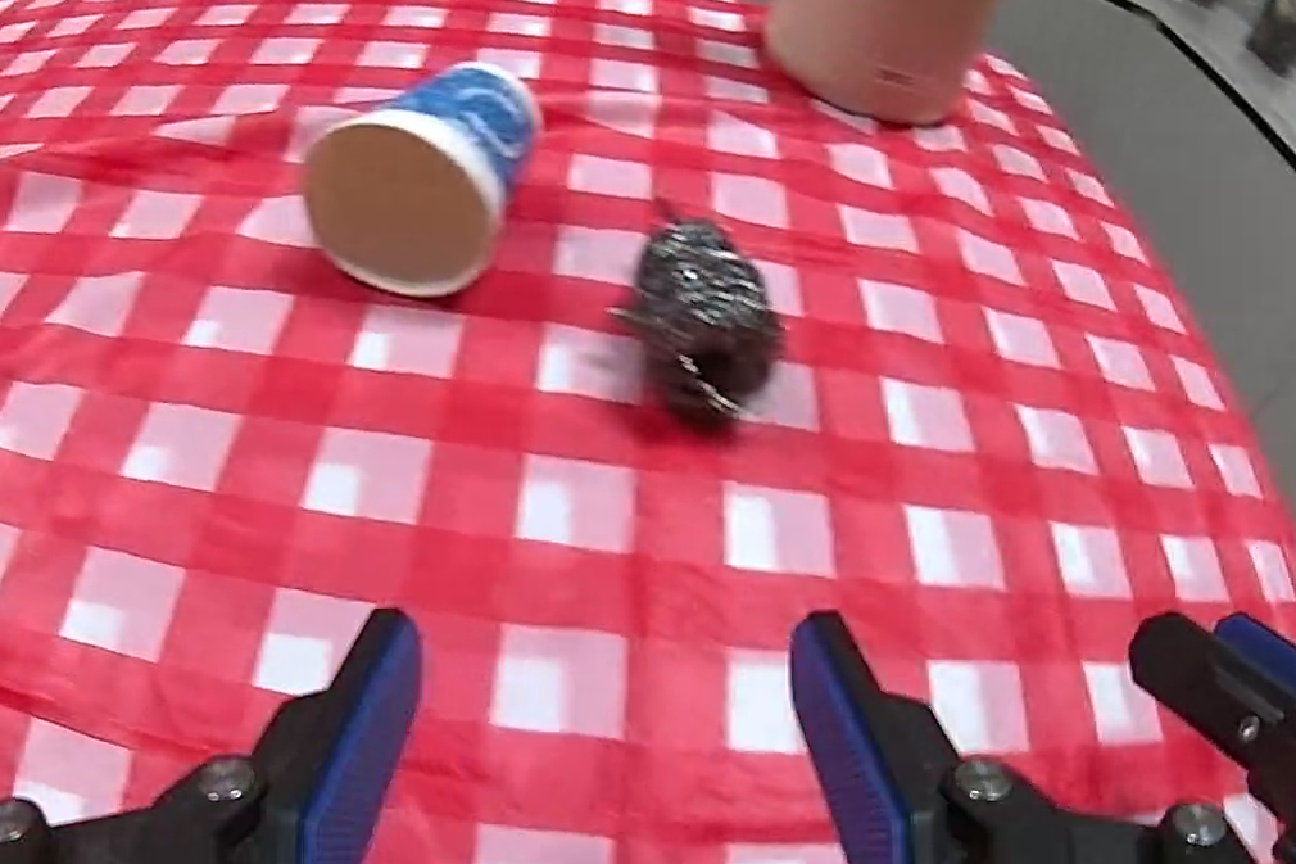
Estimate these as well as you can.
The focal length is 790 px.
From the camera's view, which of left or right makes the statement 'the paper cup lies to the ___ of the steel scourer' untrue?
right

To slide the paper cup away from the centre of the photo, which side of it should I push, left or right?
right

